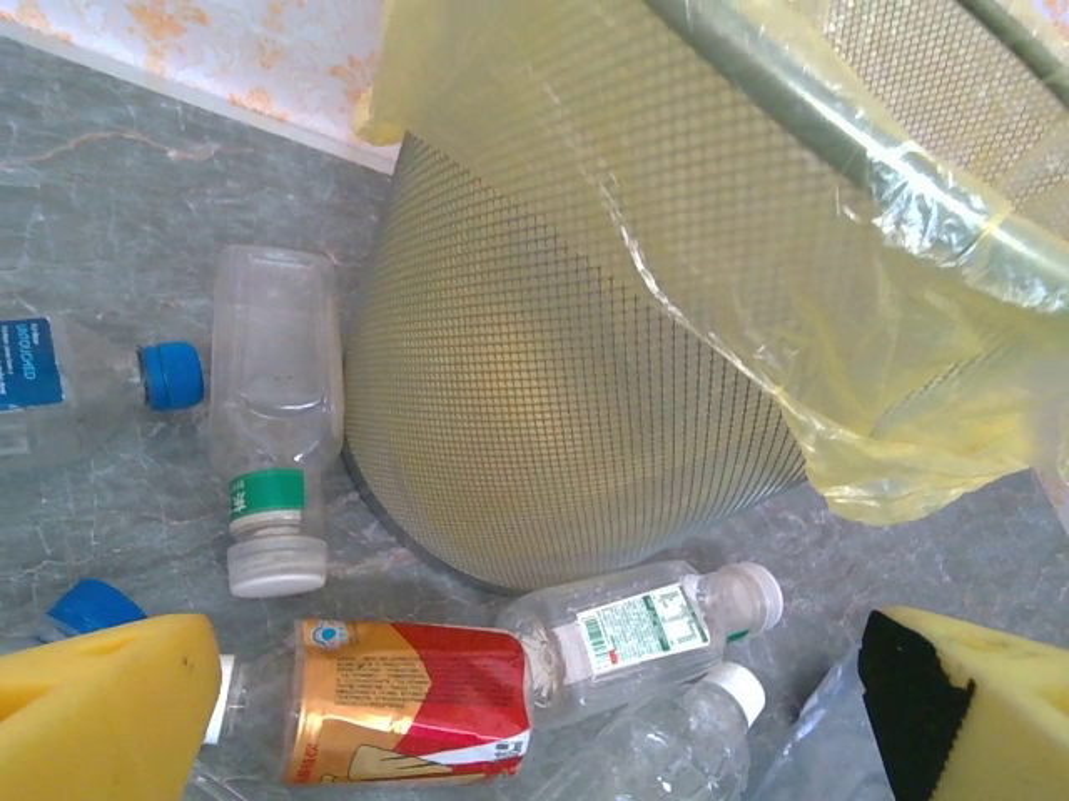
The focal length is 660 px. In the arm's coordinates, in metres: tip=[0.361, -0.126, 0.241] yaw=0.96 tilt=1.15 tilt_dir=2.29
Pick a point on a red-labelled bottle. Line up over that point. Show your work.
Red-labelled bottle: pixel (410, 720)
Spot straight below the gripper: (287, 789)
Offset right in the picture ≈ 0.036 m
Offset up in the picture ≈ 0.023 m
Picture right, in the arm's axes = (cos(yaw), sin(yaw)) = (cos(0.96), sin(0.96)) = (0.574, 0.819)
Picture up, in the arm's axes = (-sin(yaw), cos(yaw)) = (-0.819, 0.574)
Move = offset right · picture right + offset up · picture up = 0.036 · (0.574, 0.819) + 0.023 · (-0.819, 0.574) = (0.002, 0.043) m
Target = tip + move = (0.361, -0.126) + (0.002, 0.043) = (0.363, -0.083) m
Length of the move = √(0.002² + 0.043²) = 0.043 m
Already lined up (within 0.02 m)? 0.043 ≥ 0.02, so no
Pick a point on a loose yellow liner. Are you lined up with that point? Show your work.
Loose yellow liner: pixel (936, 384)
Spot straight below the gripper: (287, 789)
Offset right in the picture ≈ 0.095 m
Offset up in the picture ≈ 0.068 m
Picture right, in the arm's axes = (cos(yaw), sin(yaw)) = (cos(0.96), sin(0.96)) = (0.574, 0.819)
Picture up, in the arm's axes = (-sin(yaw), cos(yaw)) = (-0.819, 0.574)
Move = offset right · picture right + offset up · picture up = 0.095 · (0.574, 0.819) + 0.068 · (-0.819, 0.574) = (-0.001, 0.117) m
Target = tip + move = (0.361, -0.126) + (-0.001, 0.117) = (0.360, -0.009) m
Length of the move = √((-0.001)² + 0.117²) = 0.117 m
Lined up (within 0.02 m)? 0.117 ≥ 0.02, so no
